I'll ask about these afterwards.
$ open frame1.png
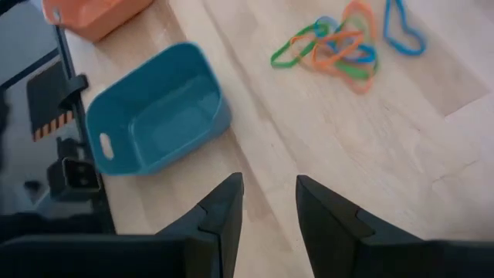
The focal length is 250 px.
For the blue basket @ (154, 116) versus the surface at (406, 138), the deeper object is the blue basket @ (154, 116).
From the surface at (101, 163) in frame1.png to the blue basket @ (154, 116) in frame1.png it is 9.0 cm.
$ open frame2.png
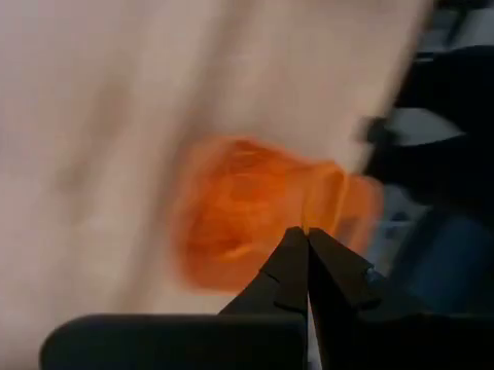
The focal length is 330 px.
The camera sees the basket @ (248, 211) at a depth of 26.2 cm.
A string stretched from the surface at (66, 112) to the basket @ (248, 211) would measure 13.8 cm.
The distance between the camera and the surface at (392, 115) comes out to 32.3 cm.
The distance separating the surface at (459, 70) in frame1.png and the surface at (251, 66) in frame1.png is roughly 21.4 cm.
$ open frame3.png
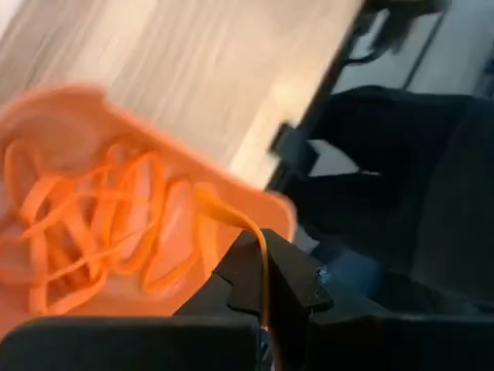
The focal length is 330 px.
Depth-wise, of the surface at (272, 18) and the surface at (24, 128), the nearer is the surface at (24, 128).
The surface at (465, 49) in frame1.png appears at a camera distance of 24.5 cm.
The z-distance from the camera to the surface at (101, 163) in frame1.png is 26.1 cm.
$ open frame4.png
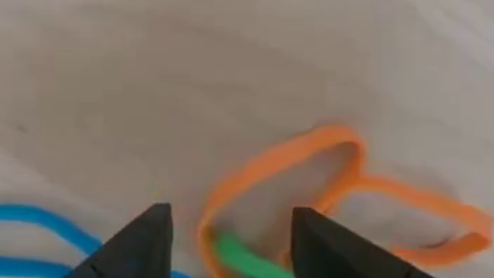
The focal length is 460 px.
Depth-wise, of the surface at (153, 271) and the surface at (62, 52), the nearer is the surface at (153, 271).
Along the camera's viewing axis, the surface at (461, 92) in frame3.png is 273.7 cm out.
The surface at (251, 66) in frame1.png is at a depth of 30.7 cm.
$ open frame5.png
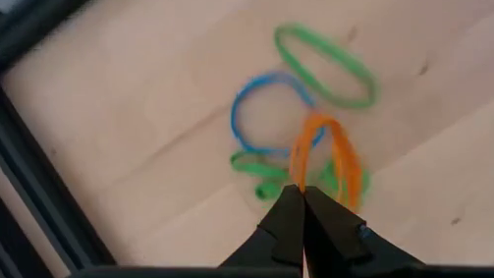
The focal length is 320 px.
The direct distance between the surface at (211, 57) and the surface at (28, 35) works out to 13.2 cm.
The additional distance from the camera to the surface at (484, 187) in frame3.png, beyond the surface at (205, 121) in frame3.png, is 39.9 cm.
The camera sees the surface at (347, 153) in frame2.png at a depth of 31.1 cm.
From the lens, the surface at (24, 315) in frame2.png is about 22.9 cm away.
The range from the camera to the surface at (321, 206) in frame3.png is 80.9 cm.
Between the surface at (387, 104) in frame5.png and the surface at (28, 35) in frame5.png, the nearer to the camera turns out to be the surface at (387, 104) in frame5.png.
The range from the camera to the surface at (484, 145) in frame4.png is 14.2 cm.
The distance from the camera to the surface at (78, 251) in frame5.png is 23.9 cm.
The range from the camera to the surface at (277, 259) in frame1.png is 24.6 cm.
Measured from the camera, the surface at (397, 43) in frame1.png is 26.2 cm away.
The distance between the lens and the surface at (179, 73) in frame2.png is 22.2 cm.
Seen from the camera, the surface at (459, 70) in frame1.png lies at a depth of 24.2 cm.
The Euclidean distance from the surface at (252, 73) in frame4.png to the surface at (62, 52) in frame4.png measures 5.1 cm.
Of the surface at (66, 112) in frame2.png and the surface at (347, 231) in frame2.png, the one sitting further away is the surface at (347, 231) in frame2.png.
